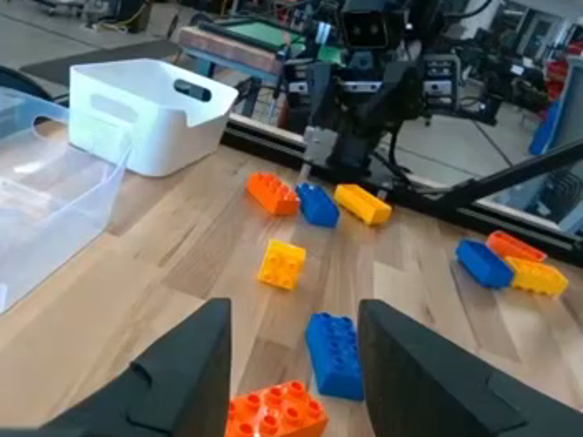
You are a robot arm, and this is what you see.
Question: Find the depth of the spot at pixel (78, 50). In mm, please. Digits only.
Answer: 4428

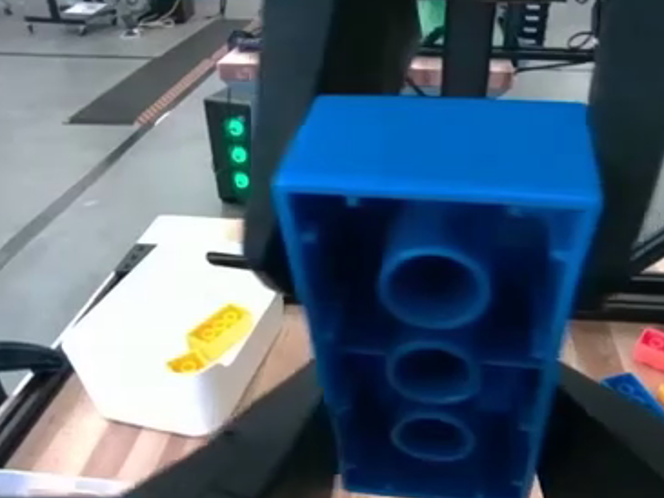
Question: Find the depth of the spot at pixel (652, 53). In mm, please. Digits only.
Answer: 78

